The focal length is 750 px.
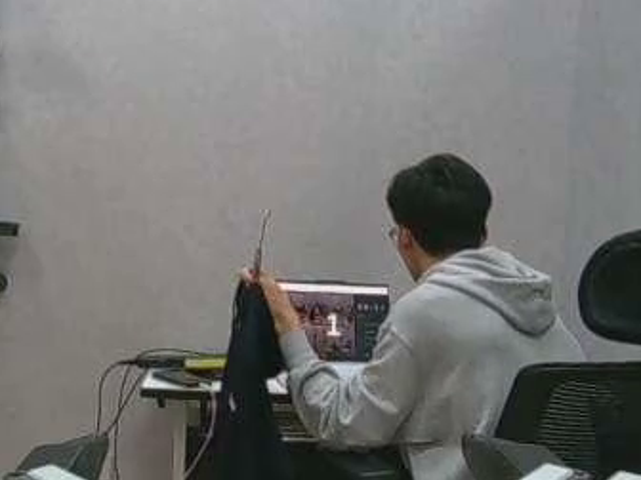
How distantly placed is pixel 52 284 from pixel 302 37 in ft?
3.561

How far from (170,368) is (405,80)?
1.148m

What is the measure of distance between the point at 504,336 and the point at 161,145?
4.427 ft

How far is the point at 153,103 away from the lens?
2284 millimetres

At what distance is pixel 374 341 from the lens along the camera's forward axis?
2.154 m

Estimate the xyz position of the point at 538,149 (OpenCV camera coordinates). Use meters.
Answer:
(0.682, -0.283, 2.444)

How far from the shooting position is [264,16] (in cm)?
233.2

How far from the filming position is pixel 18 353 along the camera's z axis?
2217mm

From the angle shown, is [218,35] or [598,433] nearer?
[598,433]

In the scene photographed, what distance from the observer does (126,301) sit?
7.431 feet

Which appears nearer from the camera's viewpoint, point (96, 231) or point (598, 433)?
point (598, 433)

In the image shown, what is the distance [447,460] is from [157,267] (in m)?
1.255

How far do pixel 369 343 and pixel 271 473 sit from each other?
827 millimetres

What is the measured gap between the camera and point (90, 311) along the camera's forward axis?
2249mm

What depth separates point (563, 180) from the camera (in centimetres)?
245.3

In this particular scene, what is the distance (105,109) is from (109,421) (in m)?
0.966

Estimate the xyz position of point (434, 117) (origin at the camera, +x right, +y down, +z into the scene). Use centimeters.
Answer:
(34.9, -38.2, 240.0)

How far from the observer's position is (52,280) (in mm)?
2235

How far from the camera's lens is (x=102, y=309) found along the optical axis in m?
2.254

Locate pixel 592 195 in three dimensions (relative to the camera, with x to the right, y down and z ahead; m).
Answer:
(0.798, -0.130, 2.301)

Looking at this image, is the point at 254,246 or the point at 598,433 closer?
the point at 598,433
